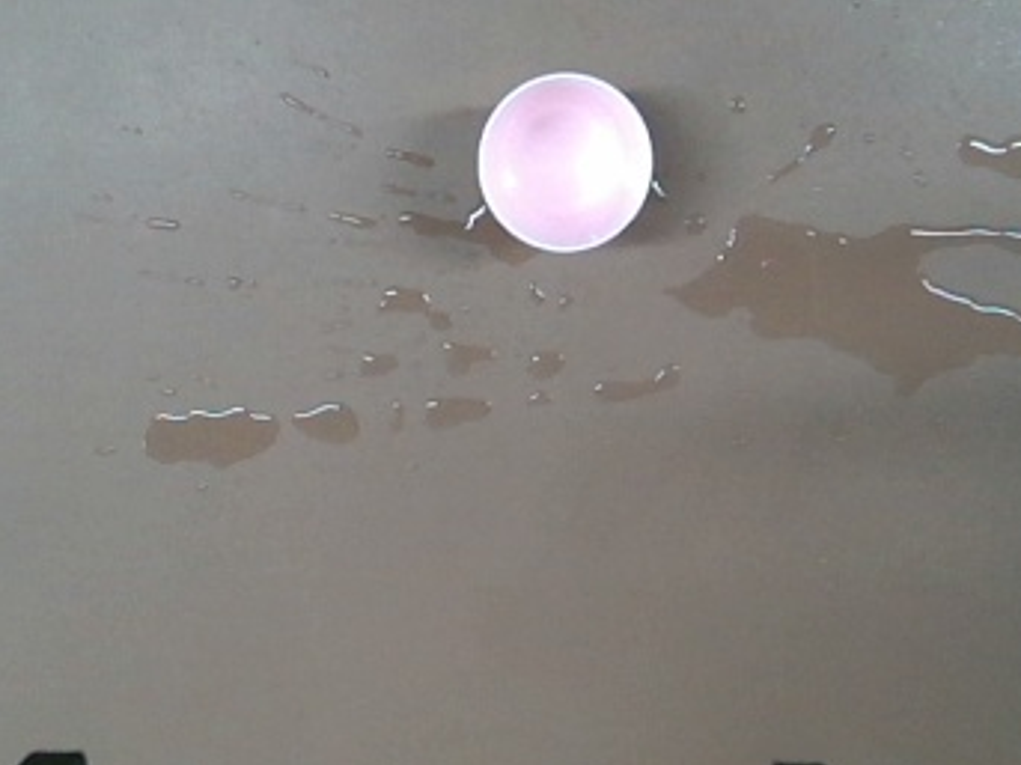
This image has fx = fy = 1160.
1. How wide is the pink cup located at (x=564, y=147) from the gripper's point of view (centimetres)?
7.7
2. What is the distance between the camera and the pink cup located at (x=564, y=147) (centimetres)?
53.4
